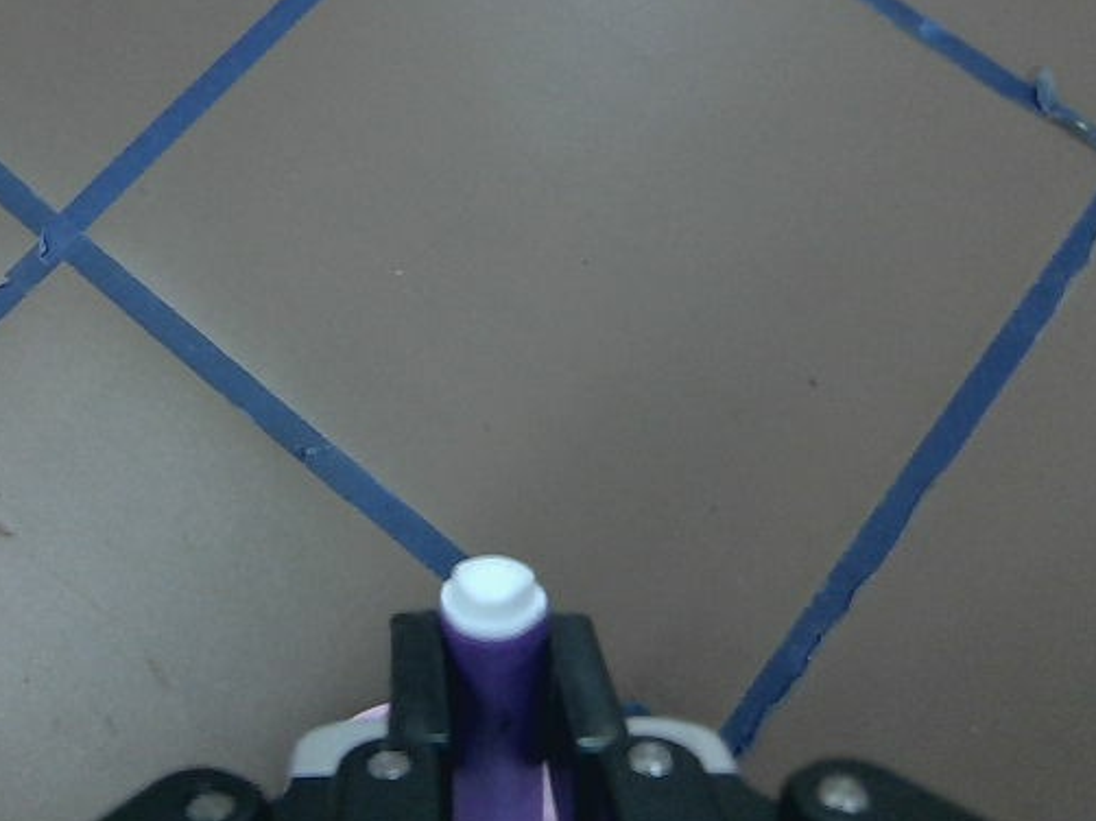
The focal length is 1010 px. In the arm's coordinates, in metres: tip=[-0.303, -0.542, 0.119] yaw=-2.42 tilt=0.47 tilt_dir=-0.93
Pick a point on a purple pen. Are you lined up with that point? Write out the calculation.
Purple pen: at (490, 599)
Spot straight below the gripper: (490, 677)
Gap right in the picture ≈ -0.003 m
Gap up in the picture ≈ 0.010 m
Picture right, in the arm's axes = (cos(yaw), sin(yaw)) = (cos(-2.42), sin(-2.42)) = (-0.751, -0.661)
Picture up, in the arm's axes = (-sin(yaw), cos(yaw)) = (0.661, -0.751)
Move = gap right × picture right + gap up × picture up = -0.003 × (-0.751, -0.661) + 0.010 × (0.661, -0.751) = (0.009, -0.006) m
Target = tip + move = (-0.303, -0.542) + (0.009, -0.006) = (-0.294, -0.548) m
Distance to move = √(0.009² + (-0.006)²) = 0.011 m
Lined up (within 0.02 m)? 0.011 < 0.02, so yes
